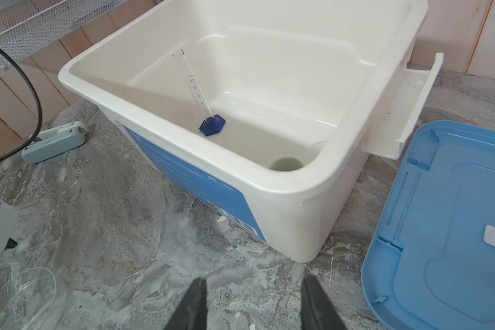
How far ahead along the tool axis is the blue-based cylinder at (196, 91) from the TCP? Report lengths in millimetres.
roughly 381 mm

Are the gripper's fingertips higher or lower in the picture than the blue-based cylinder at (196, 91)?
lower

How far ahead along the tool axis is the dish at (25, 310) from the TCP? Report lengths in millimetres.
roughly 136 mm

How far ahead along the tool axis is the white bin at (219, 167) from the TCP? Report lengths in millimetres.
roughly 76 mm

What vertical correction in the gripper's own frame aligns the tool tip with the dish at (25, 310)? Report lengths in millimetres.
down by 223 mm

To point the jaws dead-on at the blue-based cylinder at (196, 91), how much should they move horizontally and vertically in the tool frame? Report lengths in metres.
left by 0.090 m, down by 0.057 m

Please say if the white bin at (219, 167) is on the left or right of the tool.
left

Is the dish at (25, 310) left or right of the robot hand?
left

